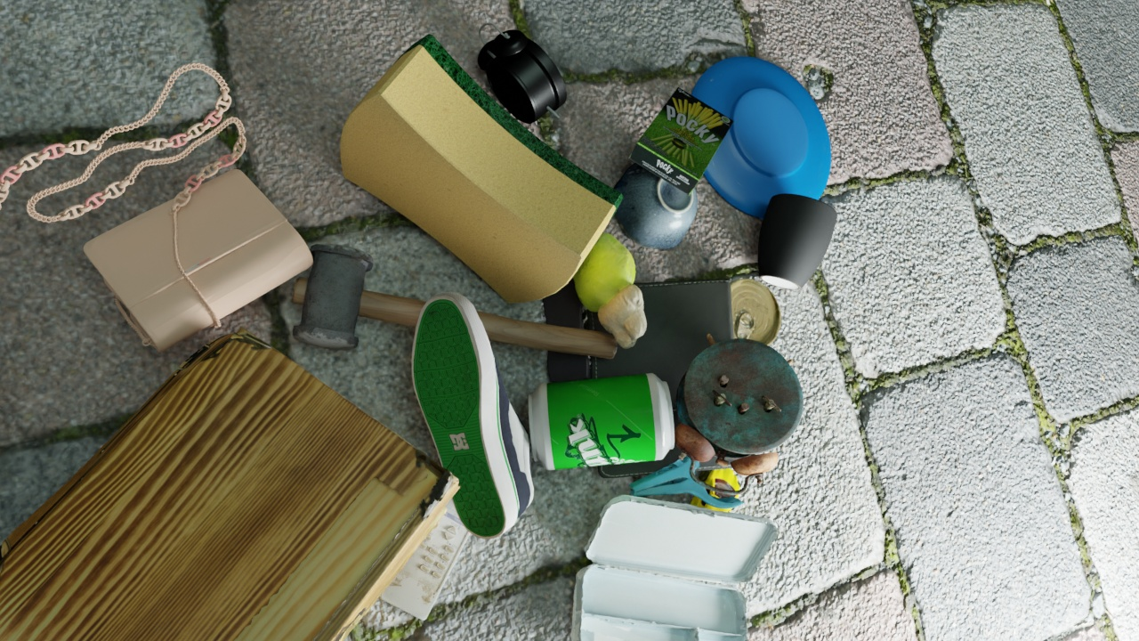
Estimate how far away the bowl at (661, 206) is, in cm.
95.2
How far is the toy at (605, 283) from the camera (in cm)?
83.4
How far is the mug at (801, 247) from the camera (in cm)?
101.1
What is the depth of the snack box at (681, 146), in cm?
95.5
